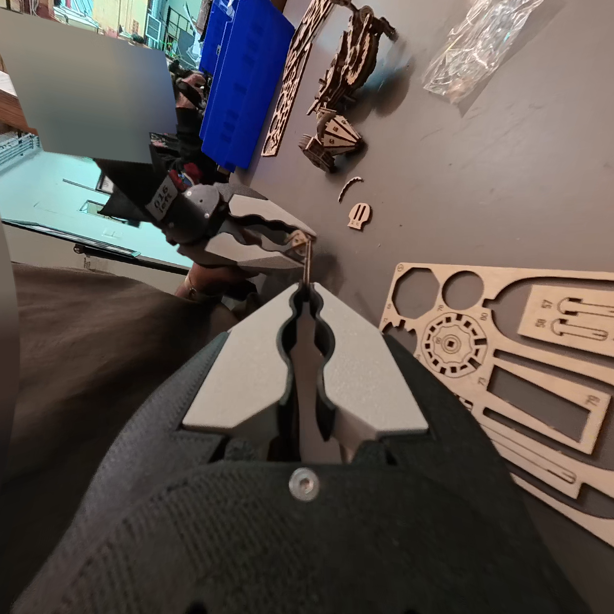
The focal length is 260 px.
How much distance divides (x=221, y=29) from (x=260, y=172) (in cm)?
132.1

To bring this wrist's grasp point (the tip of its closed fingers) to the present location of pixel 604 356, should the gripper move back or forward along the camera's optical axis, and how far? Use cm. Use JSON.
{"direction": "back", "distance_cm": 5.8}

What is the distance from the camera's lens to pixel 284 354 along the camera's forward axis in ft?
0.311

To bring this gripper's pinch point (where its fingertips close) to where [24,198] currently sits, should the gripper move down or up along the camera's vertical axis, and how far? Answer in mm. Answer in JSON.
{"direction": "up", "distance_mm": 1474}

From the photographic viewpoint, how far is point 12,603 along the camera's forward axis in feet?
0.458

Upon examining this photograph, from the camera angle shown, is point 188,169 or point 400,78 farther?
point 188,169

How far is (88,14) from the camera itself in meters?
4.069

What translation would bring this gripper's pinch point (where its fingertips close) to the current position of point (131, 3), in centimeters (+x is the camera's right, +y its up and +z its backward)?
(-271.1, 467.8, -382.8)

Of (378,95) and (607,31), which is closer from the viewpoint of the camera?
(607,31)

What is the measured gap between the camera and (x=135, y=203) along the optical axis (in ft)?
0.766

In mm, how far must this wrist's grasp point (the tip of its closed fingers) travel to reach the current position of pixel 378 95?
209

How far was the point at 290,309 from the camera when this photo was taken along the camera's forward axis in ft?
0.355

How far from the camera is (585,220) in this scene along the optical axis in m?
0.105

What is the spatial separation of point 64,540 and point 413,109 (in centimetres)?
27.5

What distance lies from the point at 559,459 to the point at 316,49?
0.529 meters

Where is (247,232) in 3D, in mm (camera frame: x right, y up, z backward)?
(-66, 83, -290)

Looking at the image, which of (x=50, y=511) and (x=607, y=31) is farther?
(x=50, y=511)

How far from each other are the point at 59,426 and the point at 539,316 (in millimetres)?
303

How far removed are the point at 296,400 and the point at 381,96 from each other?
29.5cm

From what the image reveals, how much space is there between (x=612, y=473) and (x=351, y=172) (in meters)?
0.256

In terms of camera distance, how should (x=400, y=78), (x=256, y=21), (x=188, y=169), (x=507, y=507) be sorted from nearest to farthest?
(x=507, y=507) < (x=400, y=78) < (x=256, y=21) < (x=188, y=169)

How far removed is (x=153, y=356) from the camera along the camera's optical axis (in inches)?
10.13

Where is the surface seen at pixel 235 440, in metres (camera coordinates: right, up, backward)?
(-0.017, -0.032, -0.061)

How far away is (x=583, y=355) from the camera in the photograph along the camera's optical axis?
9.9cm

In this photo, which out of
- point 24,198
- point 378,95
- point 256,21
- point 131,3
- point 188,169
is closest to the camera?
point 378,95

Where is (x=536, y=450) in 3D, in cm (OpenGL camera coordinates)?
(9.3, -5.8, -10.4)

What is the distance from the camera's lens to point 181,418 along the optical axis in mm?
66
